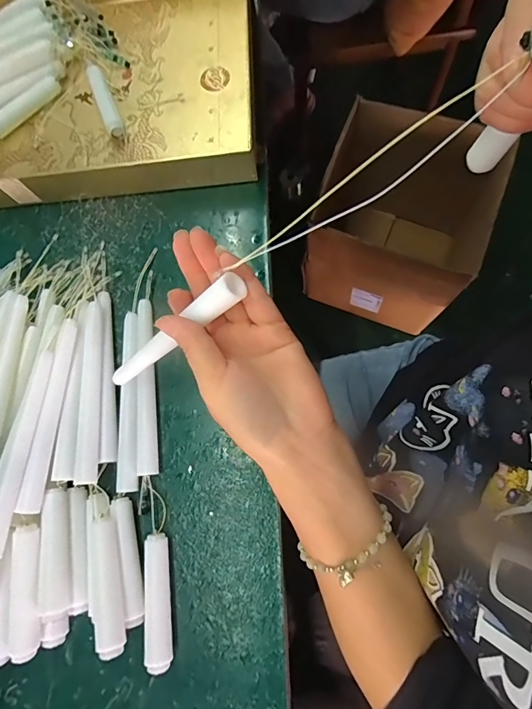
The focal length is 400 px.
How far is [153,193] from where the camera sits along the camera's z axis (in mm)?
389

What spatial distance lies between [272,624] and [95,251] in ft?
1.160

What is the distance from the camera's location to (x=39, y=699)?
30.1cm

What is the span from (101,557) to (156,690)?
0.355 feet

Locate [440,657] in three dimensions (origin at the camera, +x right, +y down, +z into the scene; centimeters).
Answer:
(10.7, 18.6, 24.4)

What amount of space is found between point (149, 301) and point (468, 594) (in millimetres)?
314

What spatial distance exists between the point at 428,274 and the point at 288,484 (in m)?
0.671

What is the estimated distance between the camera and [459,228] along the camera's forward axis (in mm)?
697

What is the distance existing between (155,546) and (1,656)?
122 millimetres

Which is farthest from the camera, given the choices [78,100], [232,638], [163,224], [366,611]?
[78,100]

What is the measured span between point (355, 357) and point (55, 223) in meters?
0.391

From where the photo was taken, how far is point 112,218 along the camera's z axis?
38.7 centimetres

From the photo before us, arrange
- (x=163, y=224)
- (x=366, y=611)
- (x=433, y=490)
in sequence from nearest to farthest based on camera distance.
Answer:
(x=366, y=611) < (x=433, y=490) < (x=163, y=224)

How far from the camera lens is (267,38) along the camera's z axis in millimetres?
1036

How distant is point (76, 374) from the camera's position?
1.059ft

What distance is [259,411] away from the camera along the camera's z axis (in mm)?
223

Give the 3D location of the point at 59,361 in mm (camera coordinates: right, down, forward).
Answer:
(-164, 6, 316)

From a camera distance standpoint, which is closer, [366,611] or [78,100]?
[366,611]

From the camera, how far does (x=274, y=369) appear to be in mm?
232

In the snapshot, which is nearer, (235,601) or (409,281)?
(235,601)

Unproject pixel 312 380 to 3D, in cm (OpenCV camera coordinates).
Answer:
(2.7, 1.5, 23.1)

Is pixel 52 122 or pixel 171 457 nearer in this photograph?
pixel 171 457

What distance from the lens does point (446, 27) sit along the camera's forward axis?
2.645 feet
